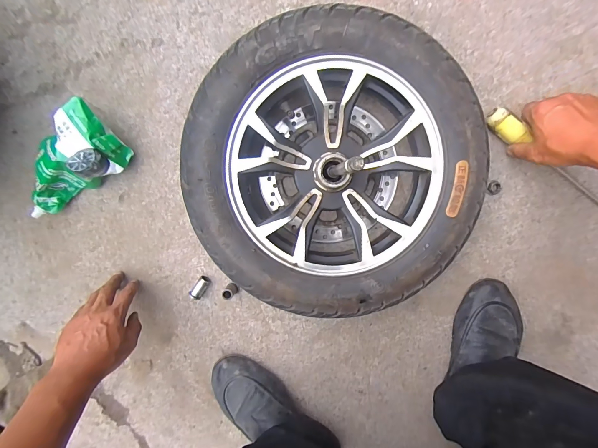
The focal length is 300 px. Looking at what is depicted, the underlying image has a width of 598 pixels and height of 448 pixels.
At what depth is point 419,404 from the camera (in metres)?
0.513

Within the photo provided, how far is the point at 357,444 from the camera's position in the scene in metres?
0.529

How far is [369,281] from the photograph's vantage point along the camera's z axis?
38.9 cm

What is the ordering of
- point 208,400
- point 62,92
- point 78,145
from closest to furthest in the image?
point 78,145
point 62,92
point 208,400

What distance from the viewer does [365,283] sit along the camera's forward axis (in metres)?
0.390

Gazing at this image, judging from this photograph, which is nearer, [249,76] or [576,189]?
[249,76]

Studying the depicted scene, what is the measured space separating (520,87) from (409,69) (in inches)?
8.80

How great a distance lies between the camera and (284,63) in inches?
13.95

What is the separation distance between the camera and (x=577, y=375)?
1.626 ft

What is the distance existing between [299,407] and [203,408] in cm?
17.1

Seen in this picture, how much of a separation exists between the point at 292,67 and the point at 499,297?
446 millimetres

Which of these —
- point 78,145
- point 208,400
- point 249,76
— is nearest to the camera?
point 249,76

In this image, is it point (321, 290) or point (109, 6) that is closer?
point (321, 290)

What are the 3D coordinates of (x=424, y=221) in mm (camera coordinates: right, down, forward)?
(161, -3, 383)

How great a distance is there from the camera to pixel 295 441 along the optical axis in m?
0.412

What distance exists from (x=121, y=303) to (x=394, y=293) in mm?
390

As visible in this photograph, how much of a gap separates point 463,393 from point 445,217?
0.235 m

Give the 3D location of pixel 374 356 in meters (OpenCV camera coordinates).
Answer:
(0.128, 0.226, 0.508)

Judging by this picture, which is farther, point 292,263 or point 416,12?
point 416,12

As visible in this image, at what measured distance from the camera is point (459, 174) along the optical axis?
369mm

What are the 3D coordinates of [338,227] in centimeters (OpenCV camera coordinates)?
(6.4, 0.6, 48.1)

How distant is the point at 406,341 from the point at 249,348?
0.268m

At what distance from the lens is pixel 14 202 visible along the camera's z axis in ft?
1.678
